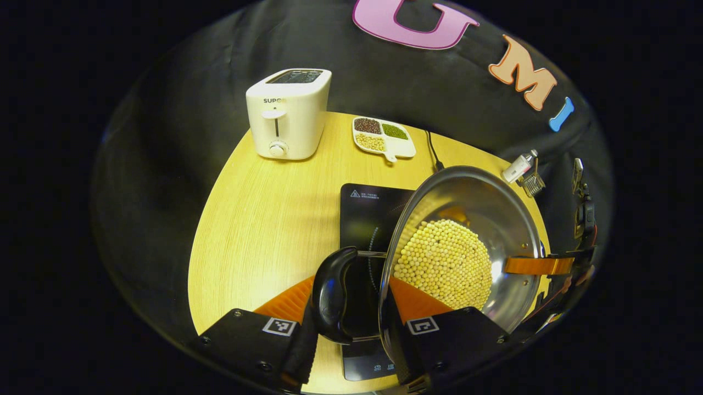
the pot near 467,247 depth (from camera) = 192 mm
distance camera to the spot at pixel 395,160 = 361 mm
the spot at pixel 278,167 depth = 297 mm
